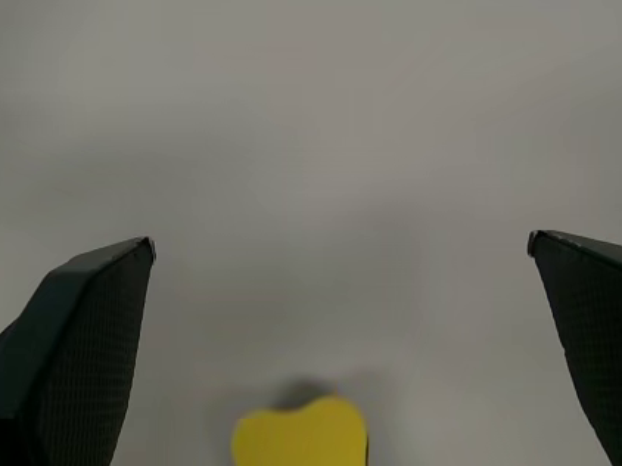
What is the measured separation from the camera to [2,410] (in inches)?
2.24

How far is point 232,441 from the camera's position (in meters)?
0.16

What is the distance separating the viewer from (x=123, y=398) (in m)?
0.09

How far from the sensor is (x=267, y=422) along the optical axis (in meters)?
0.15

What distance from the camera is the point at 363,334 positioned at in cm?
17.8

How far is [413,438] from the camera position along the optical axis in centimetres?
16.4

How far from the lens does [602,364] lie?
0.278ft

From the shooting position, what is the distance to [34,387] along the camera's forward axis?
0.06 metres

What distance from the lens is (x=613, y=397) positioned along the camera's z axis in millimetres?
82
